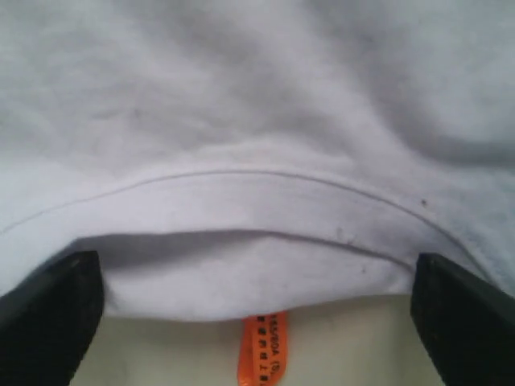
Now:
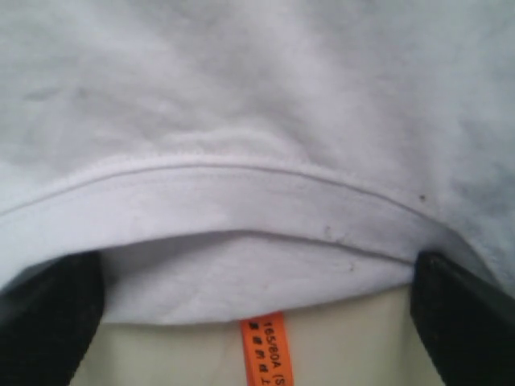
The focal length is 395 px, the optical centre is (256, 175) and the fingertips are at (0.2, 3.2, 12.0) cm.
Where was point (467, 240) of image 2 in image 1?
[469, 250]
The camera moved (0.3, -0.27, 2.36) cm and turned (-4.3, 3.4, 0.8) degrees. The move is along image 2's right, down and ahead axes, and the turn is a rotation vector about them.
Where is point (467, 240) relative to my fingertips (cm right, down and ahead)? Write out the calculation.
In image 1: (469, 250)
Lens distortion: small
Corrected for the turn = (469, 250) rotated by (4.3, -3.4, -0.8) degrees = (438, 215)
Disparity in x = 438 - 467 = -29 px
Pixels from centre = 438 - 256 = 182 px
Depth = (focal length * move right - pixels from centre * move ahead) / disparity = (395 * 0.3 - 182 * 2.36) / (-29) = (118.5 - 429.52) / (-29) = -311.02 / (-29) = 10.7 cm
Right of the camera = (x - centre x) * depth / focal length = (467 - 256) * 10.7 / 395 = 5.7 cm
Down from the camera = (y - centre y) * depth / focal length = (240 - 175) * 10.7 / 395 = 1.8 cm
From the fingertips = (right, down, depth) - fingertips = (5.7, 1.8, 10.7) - (0.2, 3.2, 12.0) = (5.5, -1.4, -1.3) cm
Between the fingers? no
